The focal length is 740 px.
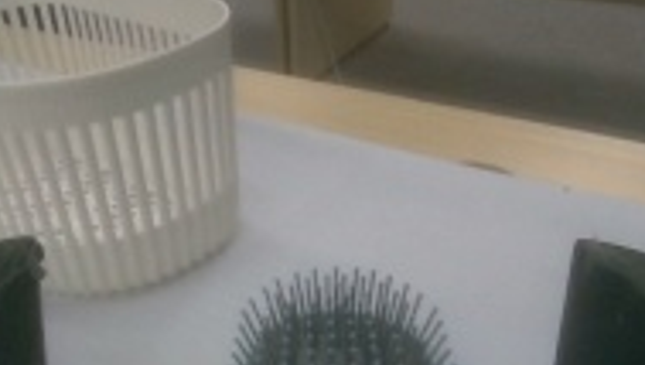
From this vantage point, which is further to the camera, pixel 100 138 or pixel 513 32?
pixel 513 32

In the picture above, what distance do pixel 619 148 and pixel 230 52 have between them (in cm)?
25.8

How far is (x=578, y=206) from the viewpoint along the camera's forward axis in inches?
14.07

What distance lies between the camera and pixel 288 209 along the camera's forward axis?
35.7cm

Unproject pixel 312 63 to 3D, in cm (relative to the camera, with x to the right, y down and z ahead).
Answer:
(-3.5, -31.9, 204.1)

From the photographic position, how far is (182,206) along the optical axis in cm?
29.2

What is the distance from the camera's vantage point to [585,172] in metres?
0.423

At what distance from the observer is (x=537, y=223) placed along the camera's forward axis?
0.347 m

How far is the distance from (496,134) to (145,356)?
10.65 inches

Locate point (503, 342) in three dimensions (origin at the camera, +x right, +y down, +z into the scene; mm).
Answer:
(66, 60, 282)

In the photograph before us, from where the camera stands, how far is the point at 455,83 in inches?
82.03

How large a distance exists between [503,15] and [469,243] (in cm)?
224.5

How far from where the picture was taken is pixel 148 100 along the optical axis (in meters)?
0.257

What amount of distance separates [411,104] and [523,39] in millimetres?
1927

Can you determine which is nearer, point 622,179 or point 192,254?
point 192,254

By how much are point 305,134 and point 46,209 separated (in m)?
0.181

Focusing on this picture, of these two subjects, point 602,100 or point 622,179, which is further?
point 602,100

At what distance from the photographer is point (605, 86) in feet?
6.665

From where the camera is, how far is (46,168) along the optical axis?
0.260 metres

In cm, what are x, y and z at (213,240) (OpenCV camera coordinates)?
(-4.7, 2.5, 31.4)

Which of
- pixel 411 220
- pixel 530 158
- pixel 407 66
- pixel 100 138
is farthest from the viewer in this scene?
pixel 407 66

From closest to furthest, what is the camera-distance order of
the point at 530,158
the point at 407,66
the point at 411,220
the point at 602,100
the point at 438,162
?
the point at 411,220, the point at 438,162, the point at 530,158, the point at 602,100, the point at 407,66

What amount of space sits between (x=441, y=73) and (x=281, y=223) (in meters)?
1.853
